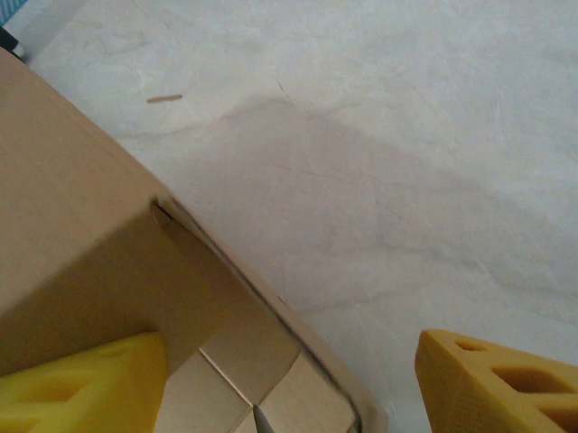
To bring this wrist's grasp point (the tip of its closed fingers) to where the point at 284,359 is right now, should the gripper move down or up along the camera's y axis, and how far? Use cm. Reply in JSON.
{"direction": "down", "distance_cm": 4.4}

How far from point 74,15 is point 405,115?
1.543 feet

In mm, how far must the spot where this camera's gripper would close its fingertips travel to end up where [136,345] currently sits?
38

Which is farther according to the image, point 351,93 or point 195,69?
point 195,69

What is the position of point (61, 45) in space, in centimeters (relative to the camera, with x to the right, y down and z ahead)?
(-28.1, -21.7, 44.2)

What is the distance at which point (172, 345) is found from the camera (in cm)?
9.5

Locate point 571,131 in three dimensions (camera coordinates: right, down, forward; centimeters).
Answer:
(16.4, -5.0, 20.1)

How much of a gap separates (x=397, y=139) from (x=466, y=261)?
0.297ft

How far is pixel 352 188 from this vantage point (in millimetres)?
231

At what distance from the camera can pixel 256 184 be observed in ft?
0.84

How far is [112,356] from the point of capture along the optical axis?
7.7 cm

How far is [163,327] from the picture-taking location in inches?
3.62

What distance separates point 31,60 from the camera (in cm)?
45.1

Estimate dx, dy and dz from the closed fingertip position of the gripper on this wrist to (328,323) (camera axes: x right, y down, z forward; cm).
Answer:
(2.3, 2.5, 10.8)

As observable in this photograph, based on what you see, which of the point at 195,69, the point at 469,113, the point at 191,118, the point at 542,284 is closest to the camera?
the point at 542,284

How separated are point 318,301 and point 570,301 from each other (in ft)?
0.41

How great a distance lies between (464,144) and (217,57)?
0.23m

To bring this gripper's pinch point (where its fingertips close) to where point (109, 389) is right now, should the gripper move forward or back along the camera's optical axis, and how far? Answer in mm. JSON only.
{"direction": "back", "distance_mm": 26}

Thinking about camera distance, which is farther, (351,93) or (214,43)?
(214,43)

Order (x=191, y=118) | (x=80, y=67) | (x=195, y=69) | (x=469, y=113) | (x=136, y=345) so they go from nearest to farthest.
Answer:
(x=136, y=345) < (x=469, y=113) < (x=191, y=118) < (x=195, y=69) < (x=80, y=67)

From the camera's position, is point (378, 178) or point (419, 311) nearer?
point (419, 311)

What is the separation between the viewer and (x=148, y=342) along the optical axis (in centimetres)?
8.5

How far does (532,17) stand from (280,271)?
24.3 cm

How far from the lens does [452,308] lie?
184 millimetres

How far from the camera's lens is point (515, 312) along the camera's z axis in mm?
174

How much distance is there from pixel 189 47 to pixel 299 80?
0.14 metres

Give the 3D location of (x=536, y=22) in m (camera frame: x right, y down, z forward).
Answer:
(0.170, -0.133, 0.238)
